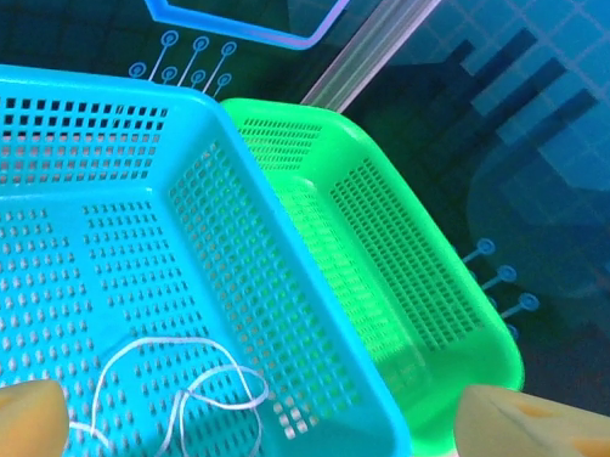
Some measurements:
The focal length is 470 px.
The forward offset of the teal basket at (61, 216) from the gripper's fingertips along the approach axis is 11.6 in.
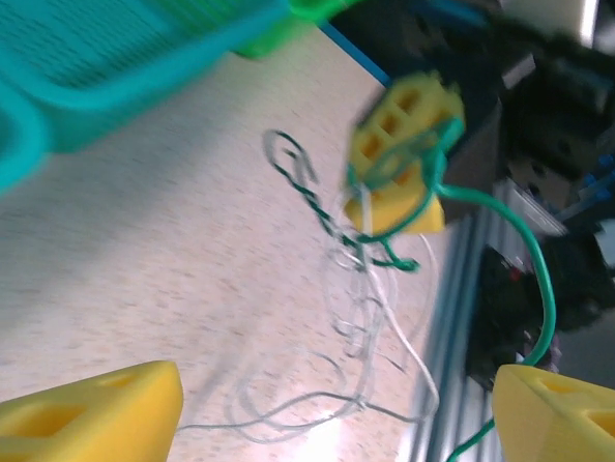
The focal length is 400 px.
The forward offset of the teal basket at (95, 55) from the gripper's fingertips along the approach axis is 12.6 in.
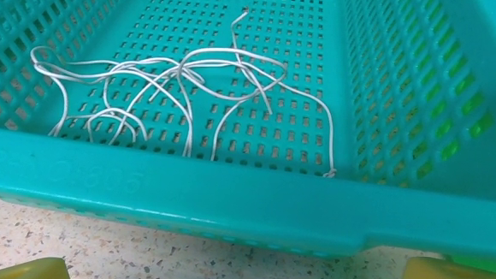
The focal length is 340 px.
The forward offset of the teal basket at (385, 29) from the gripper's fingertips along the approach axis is 5.9 in.
